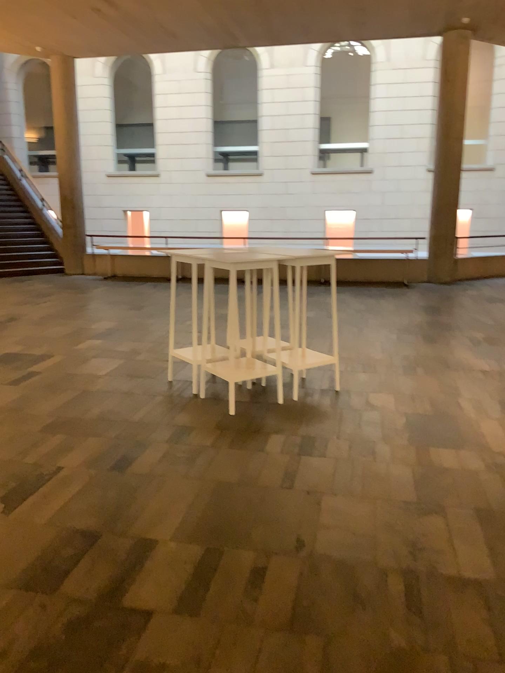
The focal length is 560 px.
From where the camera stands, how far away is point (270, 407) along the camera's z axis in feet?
14.4

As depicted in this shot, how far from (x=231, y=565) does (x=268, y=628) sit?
0.40 meters

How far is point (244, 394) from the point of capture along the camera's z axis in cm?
471

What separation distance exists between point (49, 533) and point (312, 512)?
1294 mm

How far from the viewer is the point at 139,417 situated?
412cm

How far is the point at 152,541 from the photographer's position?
8.57 feet

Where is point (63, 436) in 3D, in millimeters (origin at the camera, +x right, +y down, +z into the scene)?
(-1277, 728, 3791)

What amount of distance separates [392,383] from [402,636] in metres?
2.99

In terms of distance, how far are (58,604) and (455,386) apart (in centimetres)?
370

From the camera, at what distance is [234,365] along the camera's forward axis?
442cm

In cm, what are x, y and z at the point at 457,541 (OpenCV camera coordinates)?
(97, 100, 263)

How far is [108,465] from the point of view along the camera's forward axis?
3.37 meters

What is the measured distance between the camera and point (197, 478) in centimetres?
322

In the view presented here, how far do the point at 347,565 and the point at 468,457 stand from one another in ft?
4.79

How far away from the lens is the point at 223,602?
2215 millimetres

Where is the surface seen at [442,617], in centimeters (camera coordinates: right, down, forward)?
(73, 111, 214)

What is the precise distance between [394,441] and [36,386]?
3.00m

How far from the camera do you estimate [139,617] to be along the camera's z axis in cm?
213
